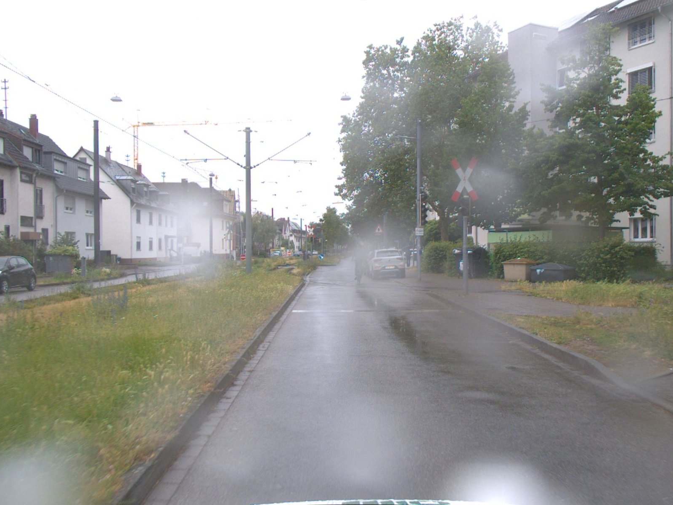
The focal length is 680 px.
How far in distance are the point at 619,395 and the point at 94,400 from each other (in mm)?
5281

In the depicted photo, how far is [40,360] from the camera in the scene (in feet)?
24.4

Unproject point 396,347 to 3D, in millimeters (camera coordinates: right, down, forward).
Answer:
(971, 1450, 10883)

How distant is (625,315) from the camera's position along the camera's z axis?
1258cm

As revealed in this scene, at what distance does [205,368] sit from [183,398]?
143 centimetres

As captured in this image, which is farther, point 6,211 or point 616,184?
point 6,211

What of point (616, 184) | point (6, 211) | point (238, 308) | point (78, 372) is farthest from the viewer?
point (6, 211)

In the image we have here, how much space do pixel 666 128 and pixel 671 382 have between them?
33.3m

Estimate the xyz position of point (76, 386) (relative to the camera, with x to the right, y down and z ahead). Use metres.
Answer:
(-2.39, 1.17, 6.32)

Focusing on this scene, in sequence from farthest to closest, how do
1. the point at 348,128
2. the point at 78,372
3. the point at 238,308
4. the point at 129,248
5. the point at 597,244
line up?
the point at 129,248, the point at 348,128, the point at 597,244, the point at 238,308, the point at 78,372

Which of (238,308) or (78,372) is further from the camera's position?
(238,308)

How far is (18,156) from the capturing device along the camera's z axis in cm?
4568

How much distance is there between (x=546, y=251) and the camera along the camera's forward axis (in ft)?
93.0

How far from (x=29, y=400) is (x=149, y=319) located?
6100 millimetres

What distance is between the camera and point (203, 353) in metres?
8.16

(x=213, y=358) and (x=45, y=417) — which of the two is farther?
(x=213, y=358)

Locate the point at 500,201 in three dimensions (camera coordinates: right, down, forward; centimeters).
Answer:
(876, -258, 3601)

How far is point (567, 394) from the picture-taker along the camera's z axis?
24.2ft

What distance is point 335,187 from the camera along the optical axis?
61.7 metres

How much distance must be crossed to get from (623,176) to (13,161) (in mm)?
37412

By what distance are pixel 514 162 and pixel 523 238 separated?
219 inches

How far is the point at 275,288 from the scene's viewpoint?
20393 millimetres

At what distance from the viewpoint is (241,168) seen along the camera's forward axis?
3320 centimetres
